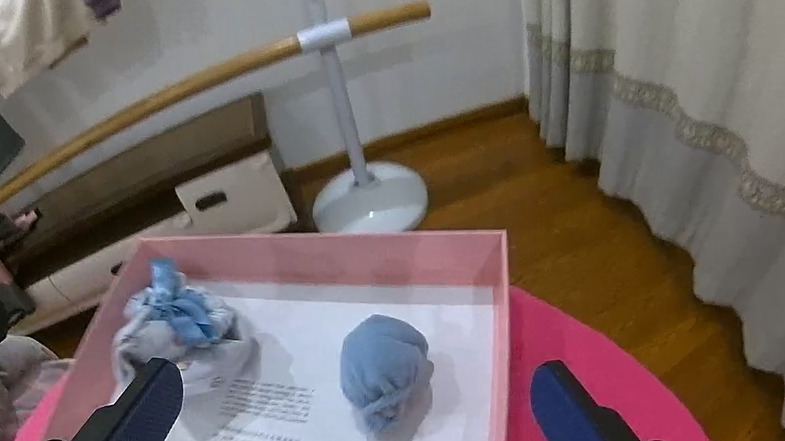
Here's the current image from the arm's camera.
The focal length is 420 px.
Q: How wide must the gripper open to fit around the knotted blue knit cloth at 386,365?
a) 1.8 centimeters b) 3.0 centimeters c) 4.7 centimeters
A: c
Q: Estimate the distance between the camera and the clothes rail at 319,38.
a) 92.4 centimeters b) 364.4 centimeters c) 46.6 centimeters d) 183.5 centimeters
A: a
